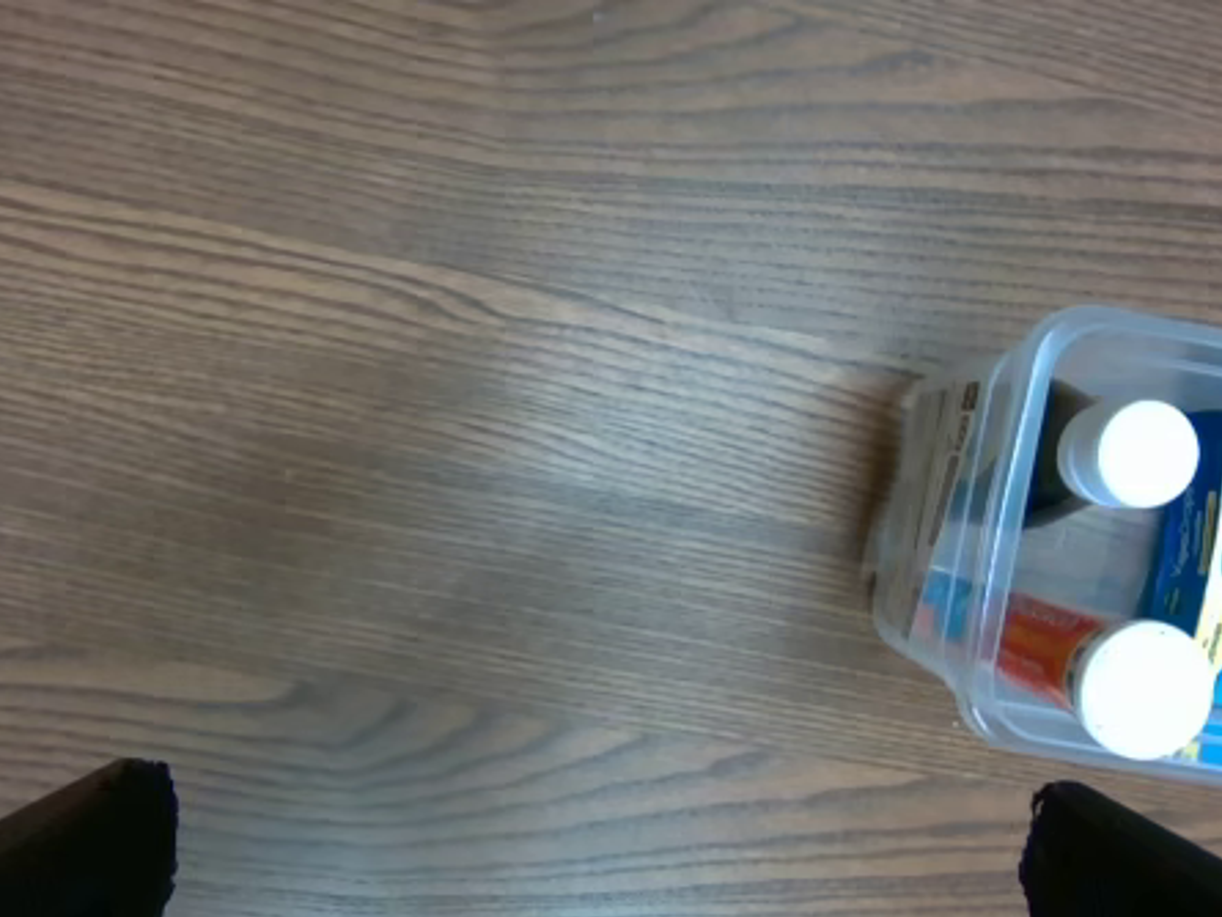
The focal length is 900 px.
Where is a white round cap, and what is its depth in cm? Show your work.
Location: (1146, 674)
Edge pixels: (1072, 690), (1212, 690)
Size in pixels = 1212 - 1072 = 140 px
Physical size ≈ 3.6 cm
Depth = focal length · physical size / size in pixels = 900 · 3.6 / 140 = 23.1 cm
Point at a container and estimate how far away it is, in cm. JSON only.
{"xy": [957, 550], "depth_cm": 27.4}
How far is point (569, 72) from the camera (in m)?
0.33
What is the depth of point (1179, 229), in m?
0.36
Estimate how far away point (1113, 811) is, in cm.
8.3
